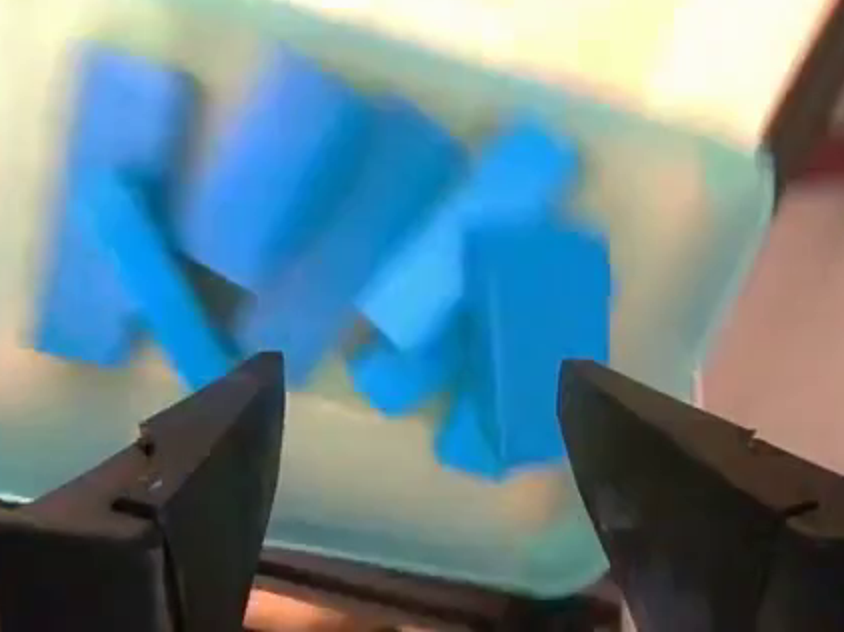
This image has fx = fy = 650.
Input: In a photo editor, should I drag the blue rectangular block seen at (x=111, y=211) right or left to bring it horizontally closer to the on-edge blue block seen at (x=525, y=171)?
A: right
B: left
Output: A: right
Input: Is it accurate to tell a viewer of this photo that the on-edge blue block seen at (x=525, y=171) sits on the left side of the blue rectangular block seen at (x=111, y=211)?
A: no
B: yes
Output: A: no
